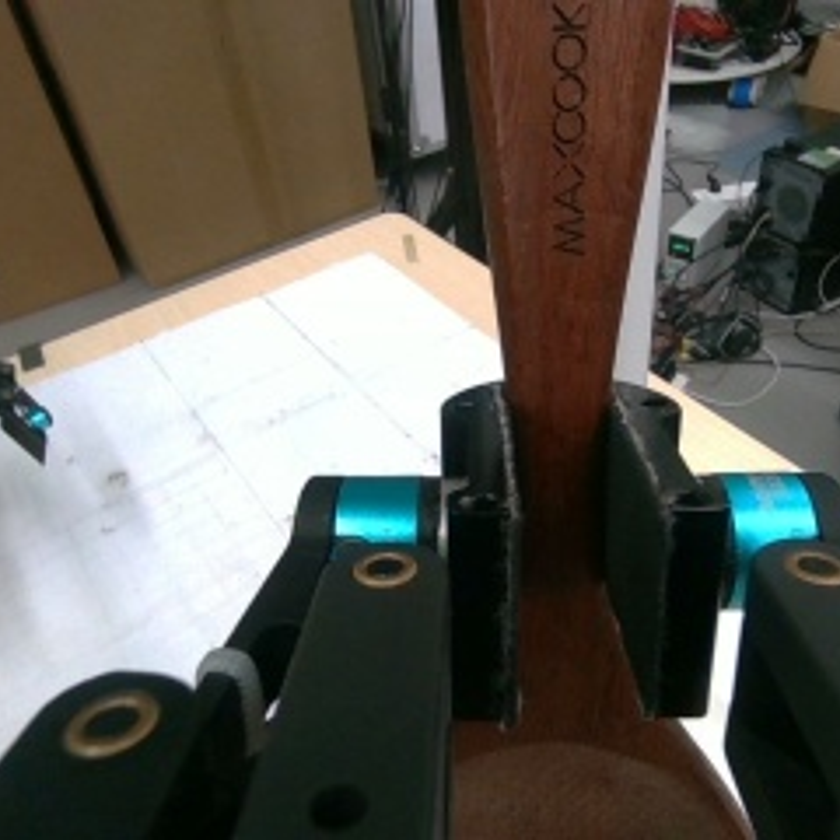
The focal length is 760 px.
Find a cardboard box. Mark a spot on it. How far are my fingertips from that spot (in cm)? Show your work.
Where the fingertips would meet: at (535, 463), depth ≈ 11.2 cm
Cardboard box: at (211, 85), depth ≈ 190.5 cm
Ahead = object depth − fingertip depth = 190.5 − 11.2 = 179.3 cm
Right of the fingertips ≈ -67.1 cm
Down from the fingertips ≈ -84.5 cm
Straight-line distance = √(ahead² + right² + down²) = √(179.3² + (-67.1)² + (-84.5)²) = 209.3 cm
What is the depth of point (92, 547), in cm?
55.1
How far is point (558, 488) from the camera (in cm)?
8.8
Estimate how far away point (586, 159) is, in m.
0.074
